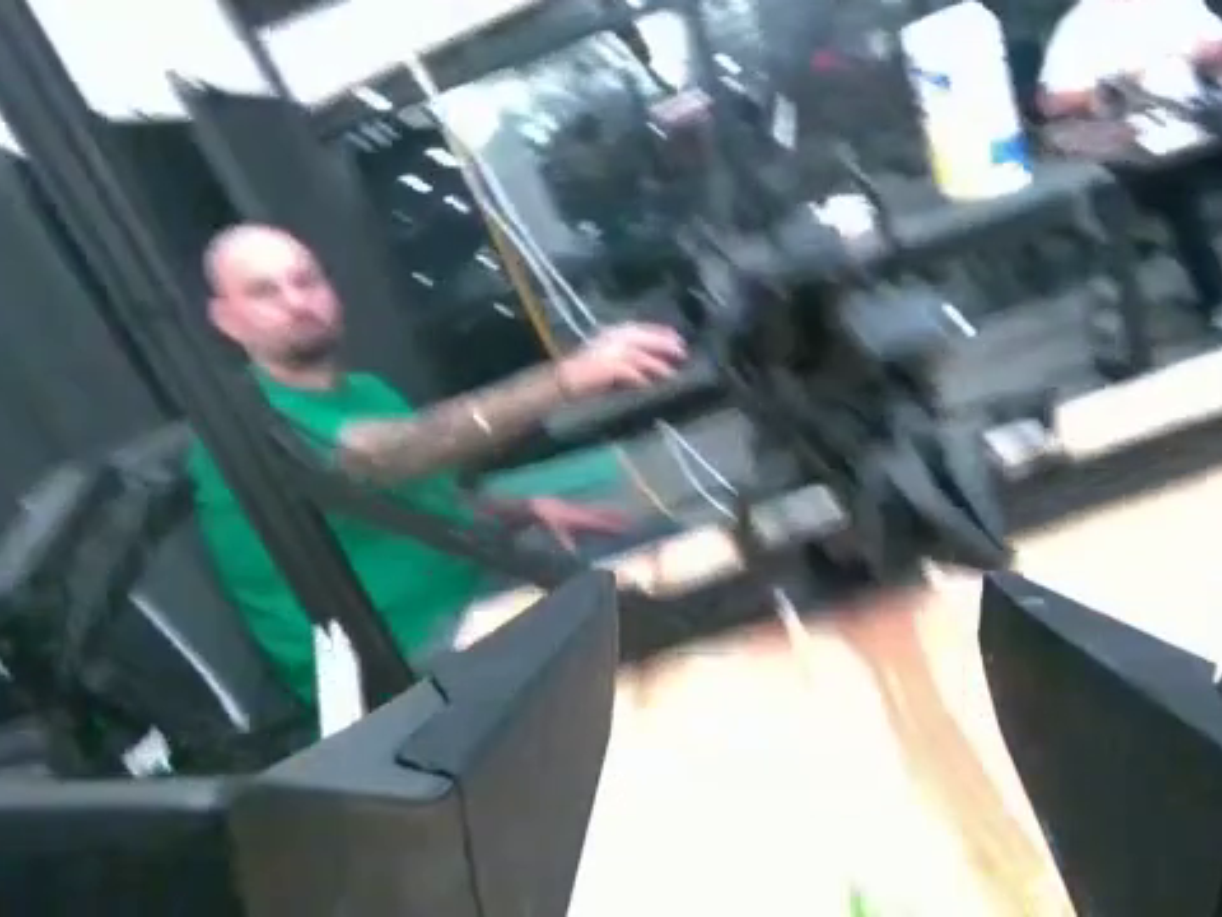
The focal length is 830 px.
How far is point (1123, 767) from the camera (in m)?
0.074
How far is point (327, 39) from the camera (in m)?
3.206
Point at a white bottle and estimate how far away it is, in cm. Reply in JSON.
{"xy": [953, 42], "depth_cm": 101.5}
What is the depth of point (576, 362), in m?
1.175
